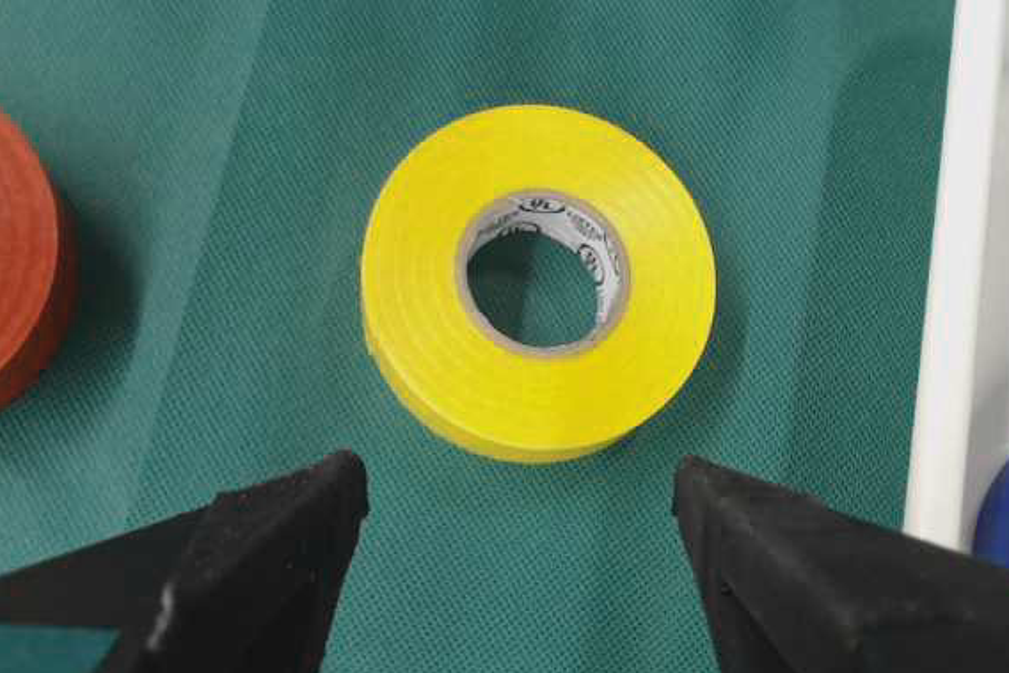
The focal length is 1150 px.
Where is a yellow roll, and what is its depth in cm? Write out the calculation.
Position in the image: (429, 340)
Endpoints: (539, 105), (539, 462)
Apparent size = 462 - 105 = 357 px
Physical size ≈ 7.5 cm
Depth = focal length × physical size / apparent size = 1150 × 7.5 / 357 = 24.2 cm
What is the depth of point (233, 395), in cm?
23.9
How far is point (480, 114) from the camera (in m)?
0.24
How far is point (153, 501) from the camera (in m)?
0.23
